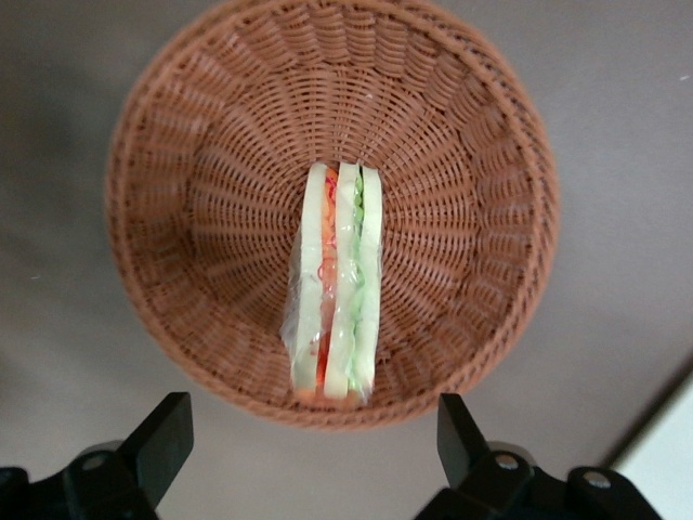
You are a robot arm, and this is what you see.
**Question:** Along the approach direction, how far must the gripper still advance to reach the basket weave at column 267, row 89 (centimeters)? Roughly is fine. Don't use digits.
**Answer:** fifteen centimetres

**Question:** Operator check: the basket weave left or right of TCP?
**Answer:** left

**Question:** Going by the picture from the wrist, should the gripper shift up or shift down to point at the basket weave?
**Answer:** up

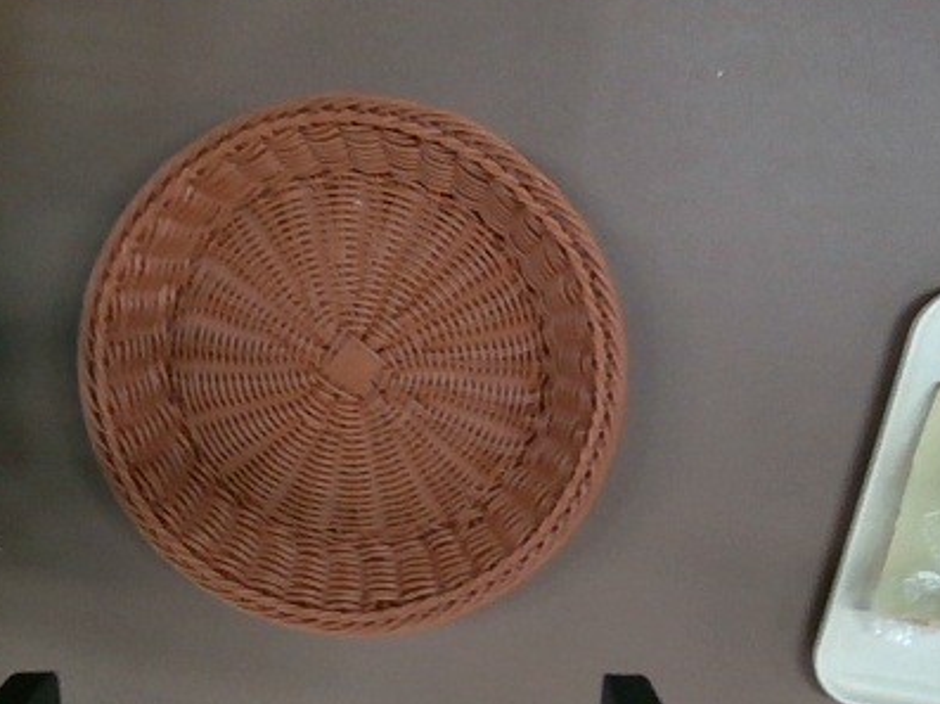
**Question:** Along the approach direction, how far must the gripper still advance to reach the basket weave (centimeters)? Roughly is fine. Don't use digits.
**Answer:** thirty-seven centimetres

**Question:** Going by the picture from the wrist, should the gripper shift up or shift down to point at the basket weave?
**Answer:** up

